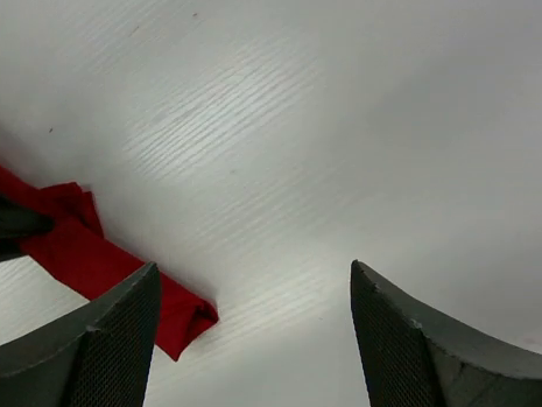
Input: I need to know which is nearer the camera, the napkin at (93, 258) or point (405, 258).
Output: Point (405, 258).
Input: I need to know which is nearer the camera, point (525, 335) or point (168, 174).
Output: Point (525, 335).
Input: Is it more than 100 mm from the camera to point (322, 46)?
Output: Yes.
